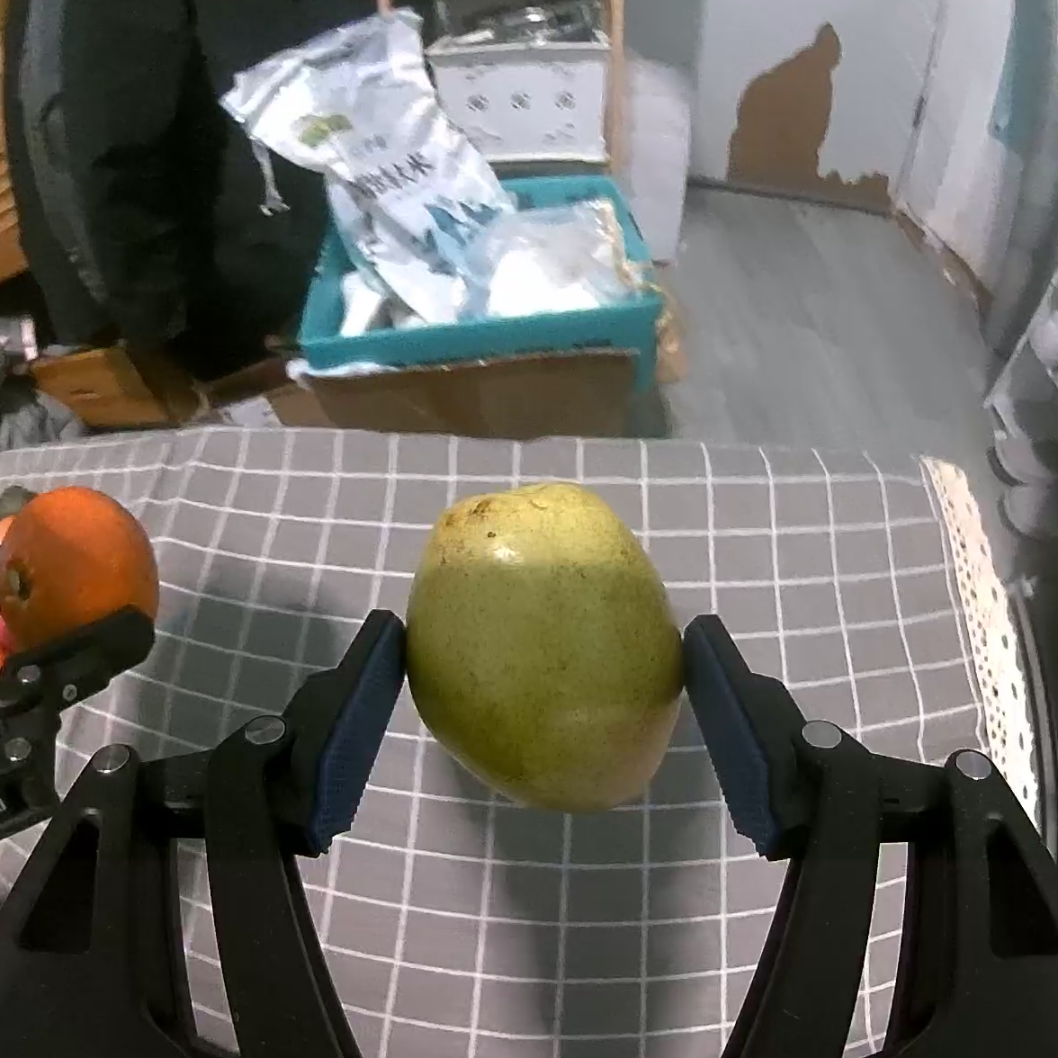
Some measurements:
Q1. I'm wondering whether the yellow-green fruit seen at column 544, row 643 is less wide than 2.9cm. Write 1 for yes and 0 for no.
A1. 0

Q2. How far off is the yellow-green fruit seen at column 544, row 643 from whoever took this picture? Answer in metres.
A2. 0.096m

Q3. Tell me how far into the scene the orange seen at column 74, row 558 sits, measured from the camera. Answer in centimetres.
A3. 11.4cm

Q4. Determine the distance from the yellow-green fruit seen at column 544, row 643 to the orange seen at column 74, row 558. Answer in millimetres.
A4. 134mm

